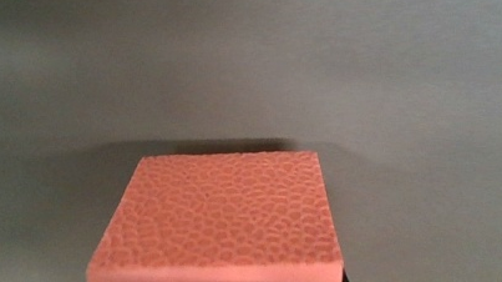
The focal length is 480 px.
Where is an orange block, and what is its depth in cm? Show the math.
Pixel: (216, 266)
Edges: (89, 267), (341, 267)
Size in the image = 341 - 89 = 252 px
Physical size ≈ 5.7 cm
Depth = focal length · physical size / size in the image = 480 · 5.7 / 252 = 10.9 cm
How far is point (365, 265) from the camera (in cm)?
20.0
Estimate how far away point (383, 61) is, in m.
0.17
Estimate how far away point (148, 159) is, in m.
0.15
